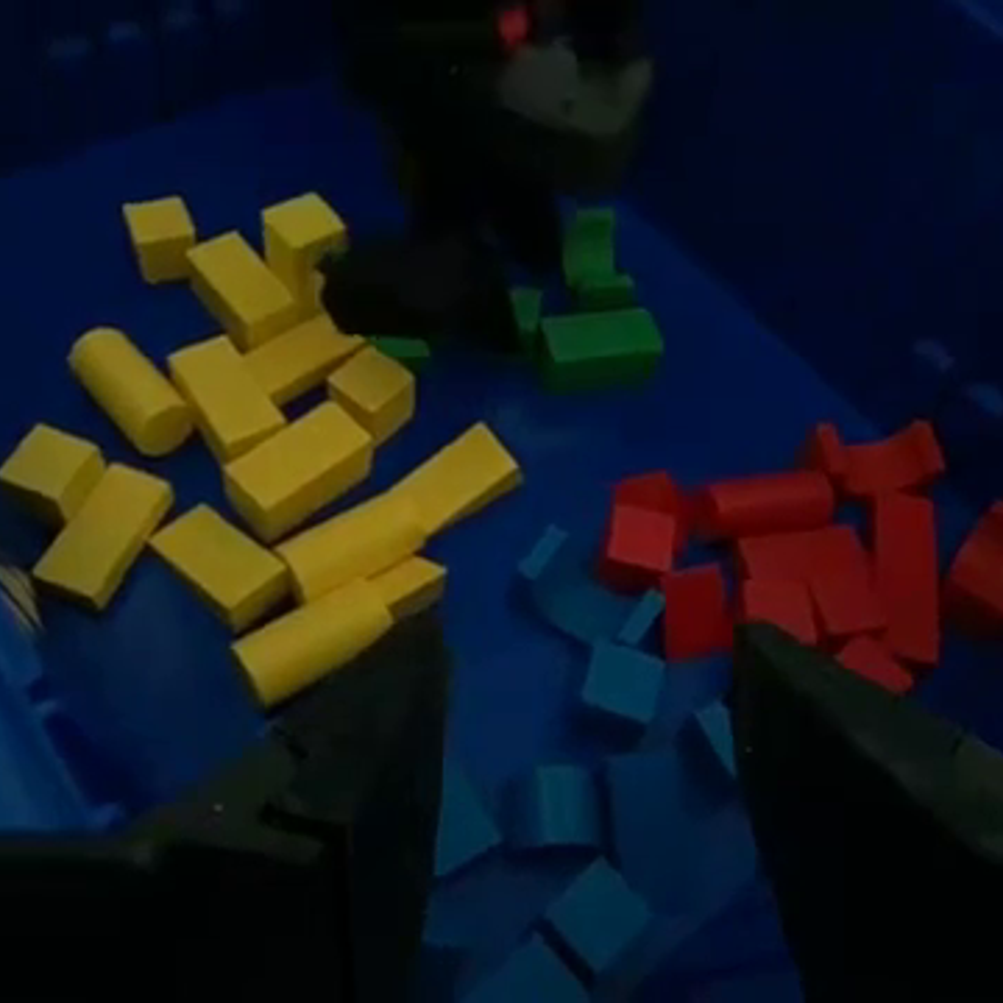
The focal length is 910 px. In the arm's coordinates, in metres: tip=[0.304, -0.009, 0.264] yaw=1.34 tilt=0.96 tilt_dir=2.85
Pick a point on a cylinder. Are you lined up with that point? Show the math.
Cylinder: pixel (126, 380)
Going straight down, the gripper lands at: (461, 952)
Error right in the image ≈ -0.158 m
Error up in the image ≈ 0.230 m
Image right, in the arm's axes = (cos(yaw), sin(yaw)) = (cos(1.34), sin(1.34)) = (0.229, 0.973)
Image up, in the arm's axes = (-sin(yaw), cos(yaw)) = (-0.973, 0.229)
Move = error right * image right + error up * image up = -0.158 * (0.229, 0.973) + 0.230 * (-0.973, 0.229) = (-0.260, -0.101) m
Goal = tip + move = (0.304, -0.009) + (-0.260, -0.101) = (0.044, -0.110) m
Distance to move = sqrt((-0.260)^2 + (-0.101)^2) = 0.279 m
Lined up (within 0.02 m)? 0.279 >= 0.02, so no
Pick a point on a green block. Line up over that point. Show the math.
Green block: pixel (603, 346)
Going straight down, the gripper lands at: (461, 952)
Error right in the image ≈ 0.067 m
Error up in the image ≈ 0.281 m
Image right, in the arm's axes = (cos(yaw), sin(yaw)) = (cos(1.34), sin(1.34)) = (0.229, 0.973)
Image up, in the arm's axes = (-sin(yaw), cos(yaw)) = (-0.973, 0.229)
Move = error right * image right + error up * image up = 0.067 * (0.229, 0.973) + 0.281 * (-0.973, 0.229) = (-0.258, 0.130) m
Goal = tip + move = (0.304, -0.009) + (-0.258, 0.130) = (0.046, 0.121) m
Distance to move = sqrt((-0.258)^2 + 0.130^2) = 0.289 m
Lined up to begin with (within 0.02 m)? 0.289 >= 0.02, so no
